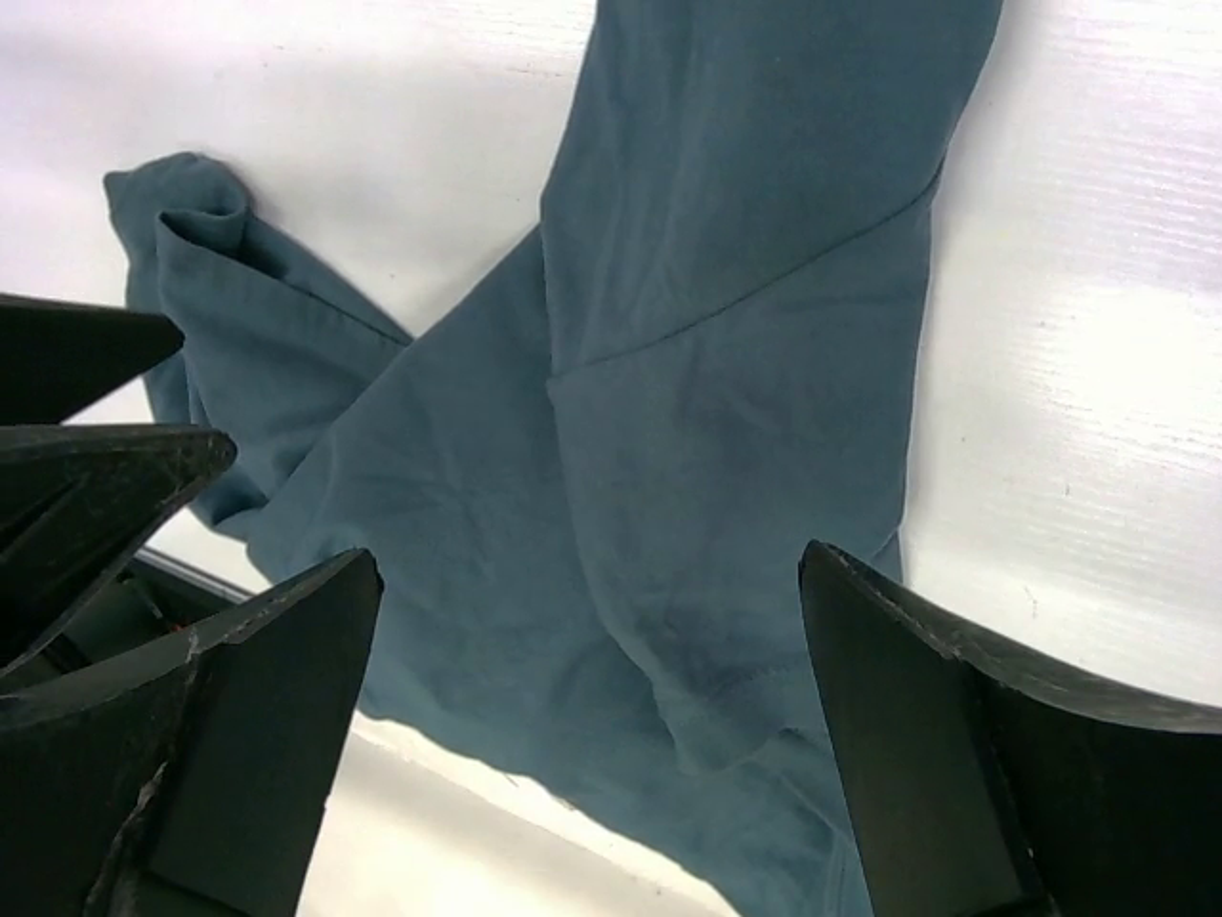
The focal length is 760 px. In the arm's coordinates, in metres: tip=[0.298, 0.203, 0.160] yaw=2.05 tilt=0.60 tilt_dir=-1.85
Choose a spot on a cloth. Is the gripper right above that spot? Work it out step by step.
Cloth: at (587, 478)
Spot straight below the gripper: (747, 386)
Offset right in the image ≈ -0.049 m
Offset up in the image ≈ -0.036 m
Image right, in the arm's axes = (cos(yaw), sin(yaw)) = (cos(2.05), sin(2.05)) = (-0.461, 0.887)
Image up, in the arm's axes = (-sin(yaw), cos(yaw)) = (-0.887, -0.461)
Move = offset right × image right + offset up × image up = -0.049 × (-0.461, 0.887) + (-0.036) × (-0.887, -0.461) = (0.055, -0.027) m
Goal = tip + move = (0.298, 0.203) + (0.055, -0.027) = (0.353, 0.176) m
Length of the move = √(0.055² + (-0.027)²) = 0.061 m
Lined up (within 0.02 m)? 0.061 ≥ 0.02, so no
